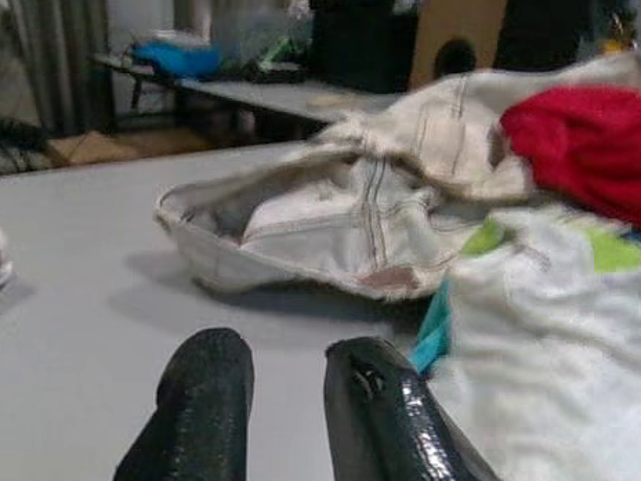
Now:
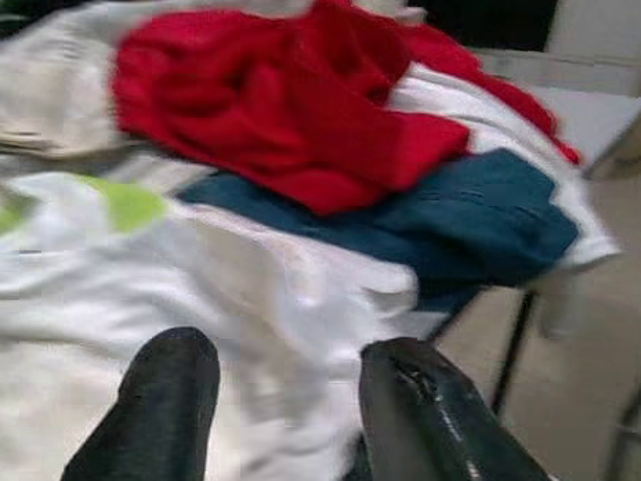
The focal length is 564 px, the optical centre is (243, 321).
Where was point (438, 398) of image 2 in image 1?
on the gripper
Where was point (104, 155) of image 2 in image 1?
[512, 201]
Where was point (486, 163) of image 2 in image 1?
out of view
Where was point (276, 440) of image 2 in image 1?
out of view
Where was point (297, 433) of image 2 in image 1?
out of view
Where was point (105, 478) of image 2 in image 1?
on the gripper
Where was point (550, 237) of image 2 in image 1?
out of view
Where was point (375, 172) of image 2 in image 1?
out of view
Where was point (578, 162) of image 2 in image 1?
out of view
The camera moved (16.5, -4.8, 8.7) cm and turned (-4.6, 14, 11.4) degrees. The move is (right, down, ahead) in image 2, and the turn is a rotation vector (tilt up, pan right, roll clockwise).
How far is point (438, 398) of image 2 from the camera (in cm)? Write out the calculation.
In image 1: it moves with the camera, so can't triangulate
Depth by eye ≈ 7.3 cm
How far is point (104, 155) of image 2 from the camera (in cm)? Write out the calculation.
In image 1: (512, 201)
Lens distortion: small
Without the rotation = (512, 201) rotated by (4.6, -14, -11.4) degrees = (332, 128)
Disparity in x = 332 - 104 = 228 px
Pixels from centre = 332 - 243 = 89 px
Depth = (focal length * move right - pixels from centre * move ahead) / disparity = (564 * 16.5 - 89 * 8.7) / 228 = (9306 - 774.3) / 228 = 8531.7 / 228 = 37.4 cm
